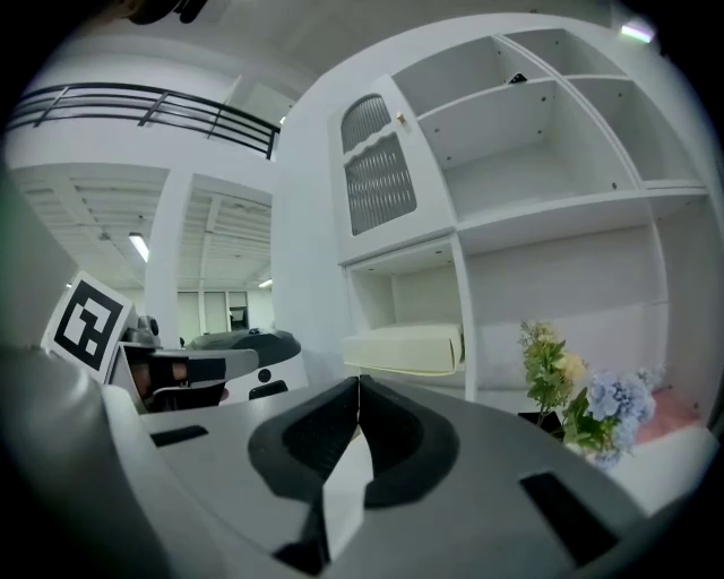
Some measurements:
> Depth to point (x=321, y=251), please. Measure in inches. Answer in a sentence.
The z-distance from the camera to point (x=321, y=251) is 35 inches.
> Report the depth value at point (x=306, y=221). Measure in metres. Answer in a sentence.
The depth of point (x=306, y=221) is 0.99 metres.
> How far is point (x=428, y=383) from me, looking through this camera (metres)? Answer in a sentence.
Point (x=428, y=383) has a depth from the camera of 0.52 metres.
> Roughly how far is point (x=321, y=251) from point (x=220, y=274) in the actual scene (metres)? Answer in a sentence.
The real-world distance between point (x=321, y=251) and point (x=220, y=274) is approximately 3.61 metres.
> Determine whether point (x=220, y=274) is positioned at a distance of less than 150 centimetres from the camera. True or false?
False
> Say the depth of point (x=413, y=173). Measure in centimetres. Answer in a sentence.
Point (x=413, y=173) has a depth from the camera of 31 centimetres.
